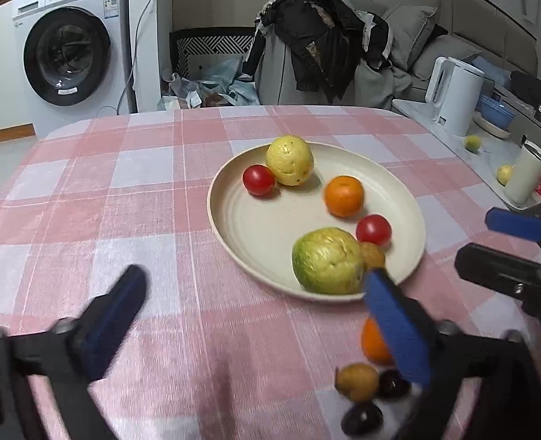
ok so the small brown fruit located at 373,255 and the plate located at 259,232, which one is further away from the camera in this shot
The plate.

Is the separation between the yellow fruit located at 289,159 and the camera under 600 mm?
Yes.

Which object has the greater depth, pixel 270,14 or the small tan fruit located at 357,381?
Pixel 270,14.

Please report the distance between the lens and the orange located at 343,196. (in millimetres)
Roughly 236 mm.

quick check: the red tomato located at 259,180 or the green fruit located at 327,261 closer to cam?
The green fruit.

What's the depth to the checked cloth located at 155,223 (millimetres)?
Roughly 233 mm.

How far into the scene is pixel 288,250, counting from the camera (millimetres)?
Roughly 224 mm.

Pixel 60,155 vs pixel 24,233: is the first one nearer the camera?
No.

